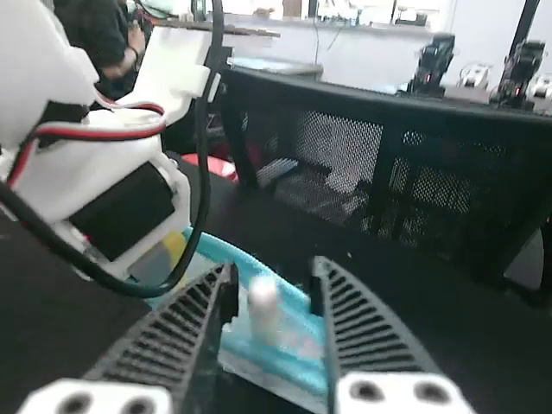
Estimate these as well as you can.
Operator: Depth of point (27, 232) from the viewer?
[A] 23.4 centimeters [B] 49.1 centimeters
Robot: B
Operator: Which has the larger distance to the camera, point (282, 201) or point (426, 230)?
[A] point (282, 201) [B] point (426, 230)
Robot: A
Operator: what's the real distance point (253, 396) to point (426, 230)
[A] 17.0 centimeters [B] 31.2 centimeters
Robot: B
